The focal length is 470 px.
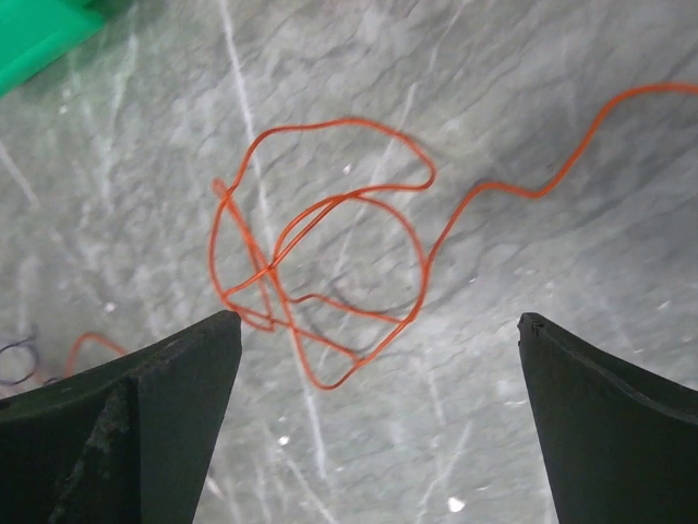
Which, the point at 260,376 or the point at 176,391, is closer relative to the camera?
the point at 176,391

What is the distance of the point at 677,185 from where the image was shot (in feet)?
0.502

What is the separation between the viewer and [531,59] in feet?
0.532

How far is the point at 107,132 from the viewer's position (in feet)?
0.887

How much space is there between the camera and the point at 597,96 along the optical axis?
156mm

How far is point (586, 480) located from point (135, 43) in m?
0.262

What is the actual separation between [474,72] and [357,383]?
160 millimetres

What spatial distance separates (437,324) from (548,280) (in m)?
0.054

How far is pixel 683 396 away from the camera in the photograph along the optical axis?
7.4 cm

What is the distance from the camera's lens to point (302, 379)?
265 millimetres

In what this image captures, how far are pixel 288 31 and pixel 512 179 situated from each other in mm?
113

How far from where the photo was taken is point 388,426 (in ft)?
0.815

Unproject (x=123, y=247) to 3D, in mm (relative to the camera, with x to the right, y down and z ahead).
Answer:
(-133, -9, 296)

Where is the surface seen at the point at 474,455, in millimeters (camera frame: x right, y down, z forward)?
(63, 96, 229)

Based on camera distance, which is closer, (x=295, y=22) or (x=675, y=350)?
(x=675, y=350)

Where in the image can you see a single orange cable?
(339, 262)

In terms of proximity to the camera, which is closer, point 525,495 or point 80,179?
point 525,495

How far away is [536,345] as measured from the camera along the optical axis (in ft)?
0.410
